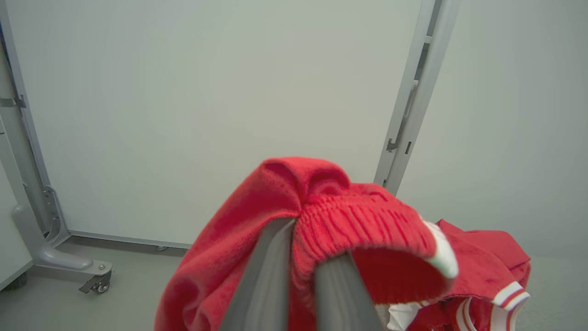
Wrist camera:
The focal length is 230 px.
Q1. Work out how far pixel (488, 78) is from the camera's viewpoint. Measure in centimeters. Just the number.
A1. 54.3

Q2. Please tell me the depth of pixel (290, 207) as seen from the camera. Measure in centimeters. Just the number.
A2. 8.7

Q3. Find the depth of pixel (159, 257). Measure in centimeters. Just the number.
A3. 76.2

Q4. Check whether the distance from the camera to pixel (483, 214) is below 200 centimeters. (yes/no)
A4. yes

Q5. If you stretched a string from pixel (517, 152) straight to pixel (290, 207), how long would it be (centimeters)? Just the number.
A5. 82.3

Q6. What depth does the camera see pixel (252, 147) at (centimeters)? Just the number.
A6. 61.2

